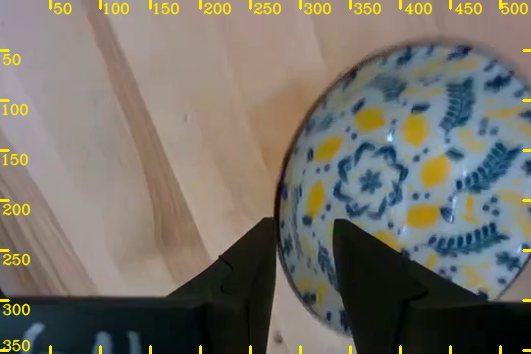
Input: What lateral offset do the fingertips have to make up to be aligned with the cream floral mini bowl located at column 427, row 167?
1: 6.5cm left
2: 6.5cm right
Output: 2
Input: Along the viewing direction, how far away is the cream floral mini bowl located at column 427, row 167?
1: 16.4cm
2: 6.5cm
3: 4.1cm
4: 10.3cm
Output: 1
